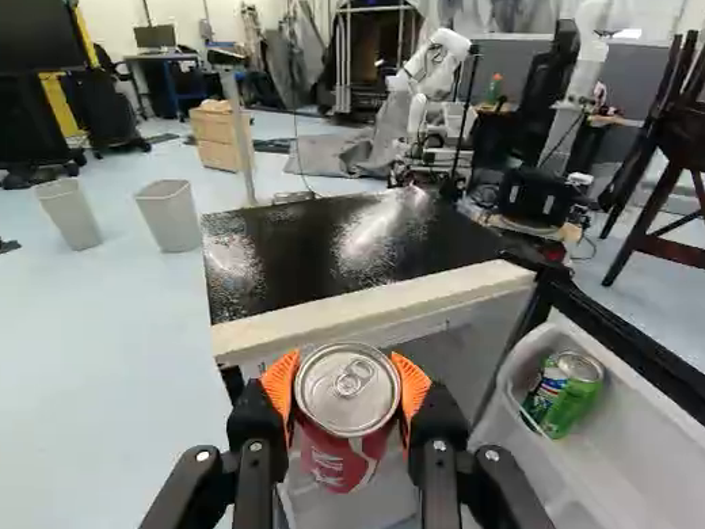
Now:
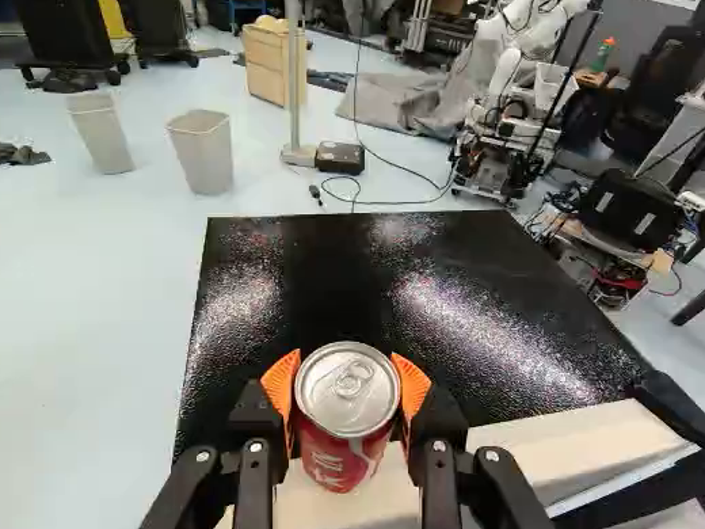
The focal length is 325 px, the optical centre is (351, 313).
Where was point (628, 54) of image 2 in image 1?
[513, 84]
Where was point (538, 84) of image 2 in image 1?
[446, 119]
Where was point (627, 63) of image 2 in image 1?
[513, 90]
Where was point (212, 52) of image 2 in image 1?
[162, 137]
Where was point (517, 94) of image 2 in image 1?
[432, 129]
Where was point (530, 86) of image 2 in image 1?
[441, 122]
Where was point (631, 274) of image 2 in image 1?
[552, 248]
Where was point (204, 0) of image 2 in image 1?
[147, 96]
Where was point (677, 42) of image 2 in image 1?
[544, 66]
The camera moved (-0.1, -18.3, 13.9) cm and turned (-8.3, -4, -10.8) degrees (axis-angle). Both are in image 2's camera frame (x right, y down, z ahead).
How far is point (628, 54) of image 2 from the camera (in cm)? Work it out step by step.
Same point in image 1: (513, 84)
Lens distortion: too large to triangulate
Estimated depth ~ 233.8 cm
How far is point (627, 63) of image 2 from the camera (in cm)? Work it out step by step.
Same point in image 1: (513, 90)
Lens distortion: too large to triangulate
Estimated depth ~ 236.3 cm
